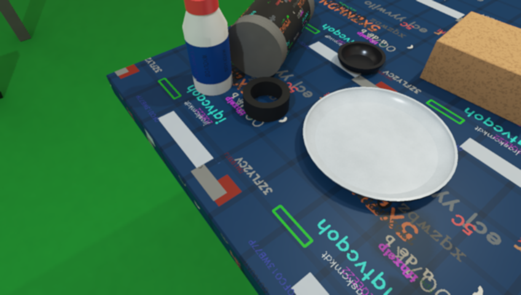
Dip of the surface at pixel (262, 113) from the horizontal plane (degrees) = 90
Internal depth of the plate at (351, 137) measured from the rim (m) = 0.01
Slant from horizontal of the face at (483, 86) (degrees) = 90
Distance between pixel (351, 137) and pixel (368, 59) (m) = 0.13
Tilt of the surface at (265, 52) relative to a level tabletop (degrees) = 90
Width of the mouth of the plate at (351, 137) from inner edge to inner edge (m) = 0.13
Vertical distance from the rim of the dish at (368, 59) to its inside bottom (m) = 0.01
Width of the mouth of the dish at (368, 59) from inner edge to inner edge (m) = 0.05
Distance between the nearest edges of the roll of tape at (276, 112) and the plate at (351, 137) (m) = 0.02
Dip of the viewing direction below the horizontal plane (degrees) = 51
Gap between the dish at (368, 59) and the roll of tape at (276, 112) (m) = 0.08
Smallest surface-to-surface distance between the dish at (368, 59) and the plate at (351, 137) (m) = 0.03
